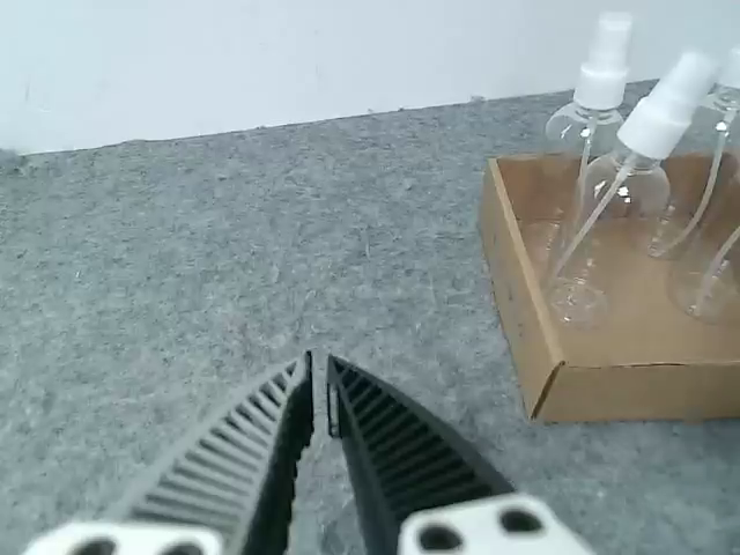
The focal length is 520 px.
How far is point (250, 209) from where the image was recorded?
16.11 inches

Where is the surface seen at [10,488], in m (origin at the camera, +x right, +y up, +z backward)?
(-0.173, -0.100, -0.252)

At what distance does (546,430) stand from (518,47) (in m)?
0.378

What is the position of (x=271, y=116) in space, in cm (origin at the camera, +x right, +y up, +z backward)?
(-9.1, 15.7, -49.2)

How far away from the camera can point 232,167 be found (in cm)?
45.0

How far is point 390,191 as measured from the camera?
424 millimetres

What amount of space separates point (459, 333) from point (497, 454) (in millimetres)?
80

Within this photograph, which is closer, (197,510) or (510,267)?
(197,510)

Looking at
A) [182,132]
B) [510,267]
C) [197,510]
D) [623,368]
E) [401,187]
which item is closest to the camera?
[197,510]

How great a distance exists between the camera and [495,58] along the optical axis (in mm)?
500

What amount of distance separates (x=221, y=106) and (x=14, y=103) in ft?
0.552

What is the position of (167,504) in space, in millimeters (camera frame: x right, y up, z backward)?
(-31, -34, -80)

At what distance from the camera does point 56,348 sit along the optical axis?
314mm

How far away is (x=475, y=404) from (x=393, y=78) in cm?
33.3

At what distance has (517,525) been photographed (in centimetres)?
7.6

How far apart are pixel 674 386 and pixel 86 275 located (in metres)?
0.360

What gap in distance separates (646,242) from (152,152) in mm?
412

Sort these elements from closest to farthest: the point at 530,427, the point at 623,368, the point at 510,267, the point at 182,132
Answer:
the point at 623,368
the point at 530,427
the point at 510,267
the point at 182,132

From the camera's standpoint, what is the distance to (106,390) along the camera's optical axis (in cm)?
29.3

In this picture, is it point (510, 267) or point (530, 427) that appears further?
point (510, 267)

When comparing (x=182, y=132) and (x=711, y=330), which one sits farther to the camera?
(x=182, y=132)

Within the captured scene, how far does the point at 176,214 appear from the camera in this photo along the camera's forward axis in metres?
0.405

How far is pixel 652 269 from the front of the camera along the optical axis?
35.5 cm
